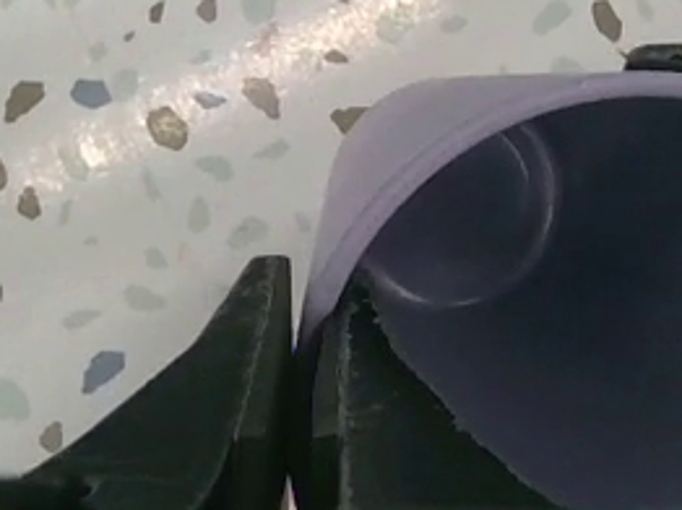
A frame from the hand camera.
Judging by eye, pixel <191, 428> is 88 mm from the camera.
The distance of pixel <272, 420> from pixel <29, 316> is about 321 mm.
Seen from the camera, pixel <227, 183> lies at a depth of 411 mm.
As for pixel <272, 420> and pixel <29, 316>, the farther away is pixel <29, 316>.
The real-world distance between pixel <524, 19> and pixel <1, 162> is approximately 228 mm.
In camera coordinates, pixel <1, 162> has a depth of 392 mm.
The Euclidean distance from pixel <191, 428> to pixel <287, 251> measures 329 mm.
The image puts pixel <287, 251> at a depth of 416 mm.
